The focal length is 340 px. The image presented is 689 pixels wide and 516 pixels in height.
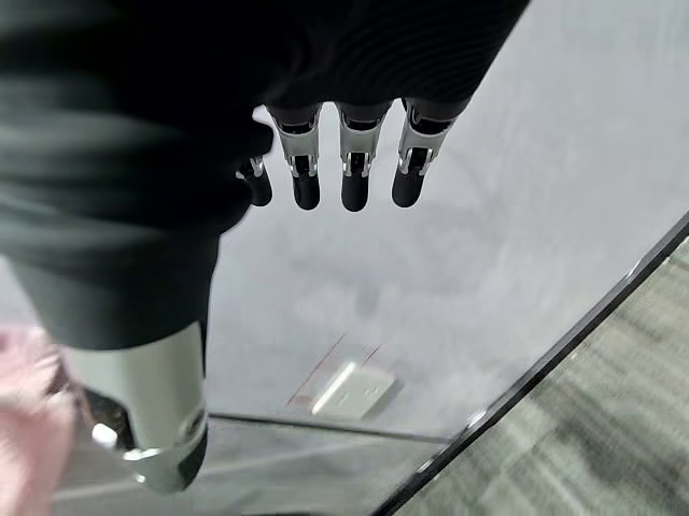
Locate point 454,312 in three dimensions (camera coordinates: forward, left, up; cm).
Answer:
(45.3, -17.2, -5.3)

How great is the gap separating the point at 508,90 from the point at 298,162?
25.6 centimetres

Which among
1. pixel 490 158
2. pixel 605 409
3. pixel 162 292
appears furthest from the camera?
pixel 605 409

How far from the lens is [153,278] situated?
0.061 meters

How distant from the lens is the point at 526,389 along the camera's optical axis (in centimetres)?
64.6

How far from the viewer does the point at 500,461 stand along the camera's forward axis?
25.05 inches

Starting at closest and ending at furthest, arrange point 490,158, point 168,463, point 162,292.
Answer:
point 162,292 < point 168,463 < point 490,158

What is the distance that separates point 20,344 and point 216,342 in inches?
5.95

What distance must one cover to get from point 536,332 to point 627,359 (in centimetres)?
16.6

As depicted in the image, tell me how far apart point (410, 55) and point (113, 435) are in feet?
0.345

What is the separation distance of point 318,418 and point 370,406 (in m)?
0.082

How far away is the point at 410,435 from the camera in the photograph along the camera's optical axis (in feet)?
1.969

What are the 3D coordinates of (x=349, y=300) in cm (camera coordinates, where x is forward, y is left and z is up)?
(37.6, -2.7, -3.1)

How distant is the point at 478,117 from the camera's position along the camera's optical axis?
31.2cm

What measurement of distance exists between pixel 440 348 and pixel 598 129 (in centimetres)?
31.5

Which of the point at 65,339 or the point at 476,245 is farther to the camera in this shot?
the point at 476,245

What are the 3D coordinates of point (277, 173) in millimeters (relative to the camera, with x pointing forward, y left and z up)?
(275, 38, 79)

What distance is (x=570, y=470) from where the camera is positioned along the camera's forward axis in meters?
0.559

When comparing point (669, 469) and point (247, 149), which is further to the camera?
point (669, 469)

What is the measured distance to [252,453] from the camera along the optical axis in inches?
18.22

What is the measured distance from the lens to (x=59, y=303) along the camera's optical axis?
0.196 feet

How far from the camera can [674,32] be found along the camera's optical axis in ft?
1.105

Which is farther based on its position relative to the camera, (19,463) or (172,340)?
(19,463)
